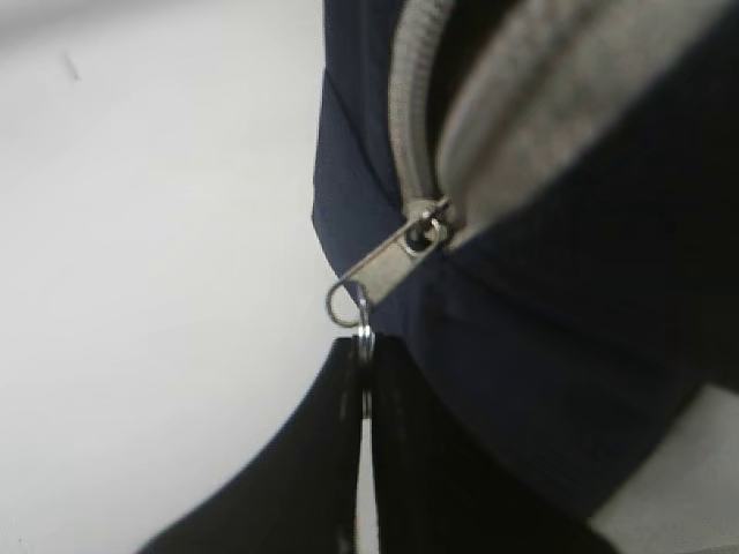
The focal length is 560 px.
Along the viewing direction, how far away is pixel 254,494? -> Approx. 2.6in.
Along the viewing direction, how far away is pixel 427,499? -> Approx. 2.6in.
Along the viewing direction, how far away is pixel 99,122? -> Approx. 11.7in.
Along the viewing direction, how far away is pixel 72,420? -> Approx. 7.9in.
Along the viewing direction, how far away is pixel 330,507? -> Approx. 2.5in.
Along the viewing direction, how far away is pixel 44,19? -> Approx. 14.2in.
